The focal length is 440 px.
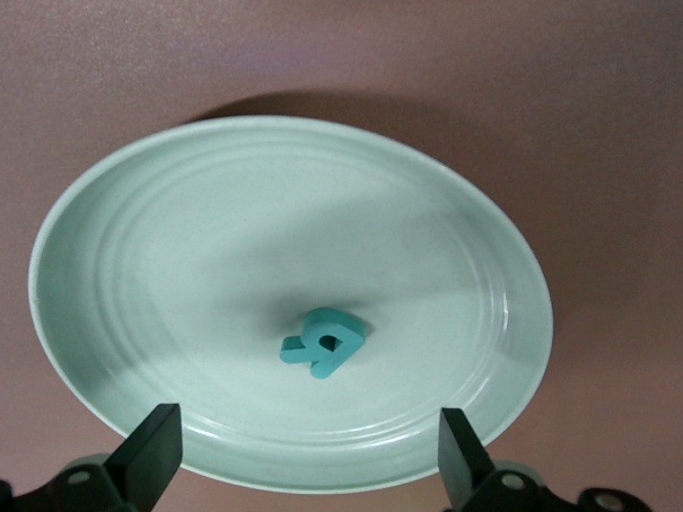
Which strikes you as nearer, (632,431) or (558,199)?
(558,199)

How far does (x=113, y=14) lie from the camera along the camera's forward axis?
0.422ft

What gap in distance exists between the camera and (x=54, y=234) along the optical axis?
145 mm

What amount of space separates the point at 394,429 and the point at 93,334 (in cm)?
14.9

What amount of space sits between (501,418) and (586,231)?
0.087m

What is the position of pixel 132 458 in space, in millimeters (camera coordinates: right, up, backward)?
(-56, -54, -114)

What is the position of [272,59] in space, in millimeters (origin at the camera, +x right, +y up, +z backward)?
(-21, 60, -134)

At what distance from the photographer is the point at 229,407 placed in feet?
0.734

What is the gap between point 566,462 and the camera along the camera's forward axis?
0.839 ft

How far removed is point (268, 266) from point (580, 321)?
139 millimetres

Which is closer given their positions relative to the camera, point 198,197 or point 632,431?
point 198,197

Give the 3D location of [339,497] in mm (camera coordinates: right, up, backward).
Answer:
(-2, -161, -287)

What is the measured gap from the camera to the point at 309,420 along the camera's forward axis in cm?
22.7

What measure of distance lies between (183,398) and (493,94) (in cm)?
19.5

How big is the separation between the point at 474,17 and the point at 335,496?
0.282m

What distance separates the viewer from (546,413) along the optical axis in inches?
9.04

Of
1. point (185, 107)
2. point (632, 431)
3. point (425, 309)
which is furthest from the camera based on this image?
point (632, 431)

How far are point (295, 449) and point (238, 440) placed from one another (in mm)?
31

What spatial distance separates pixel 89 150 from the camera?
0.153 meters

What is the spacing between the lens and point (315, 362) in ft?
0.636

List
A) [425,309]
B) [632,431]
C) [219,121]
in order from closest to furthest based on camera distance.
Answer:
1. [219,121]
2. [425,309]
3. [632,431]

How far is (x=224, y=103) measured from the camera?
0.142 metres

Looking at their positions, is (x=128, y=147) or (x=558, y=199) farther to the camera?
(x=558, y=199)
